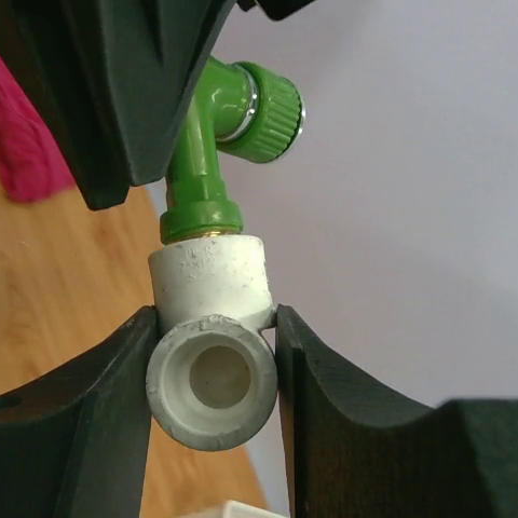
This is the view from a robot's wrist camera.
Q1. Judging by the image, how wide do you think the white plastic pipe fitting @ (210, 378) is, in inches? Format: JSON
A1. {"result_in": 1.1}

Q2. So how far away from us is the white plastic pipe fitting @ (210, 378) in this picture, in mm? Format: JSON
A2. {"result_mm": 131}

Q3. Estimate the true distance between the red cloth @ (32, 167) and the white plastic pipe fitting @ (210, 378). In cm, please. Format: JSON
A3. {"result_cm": 44.5}

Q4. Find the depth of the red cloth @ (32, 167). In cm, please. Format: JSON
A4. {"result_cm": 49.9}

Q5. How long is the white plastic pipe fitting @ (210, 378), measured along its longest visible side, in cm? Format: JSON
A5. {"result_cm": 6.0}

